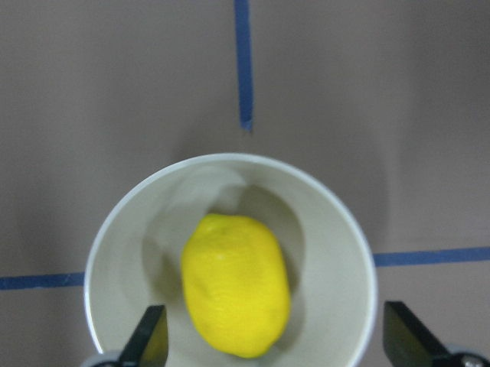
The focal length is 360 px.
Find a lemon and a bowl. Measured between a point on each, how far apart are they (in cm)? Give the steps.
Lemon: pixel (232, 265), depth ~ 19.3 cm
Bowl: pixel (133, 264), depth ~ 22.3 cm
Gap across the image ~ 6.3 cm
Depth gap = 22.3 - 19.3 = 3.0 cm
Straight-line distance = sqrt(gap across the image**2 + depth gap**2) = sqrt(6.3**2 + 3.0**2) = 7.0 cm
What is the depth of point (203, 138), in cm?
24.2
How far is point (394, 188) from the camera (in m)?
0.24
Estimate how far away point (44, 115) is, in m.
0.24
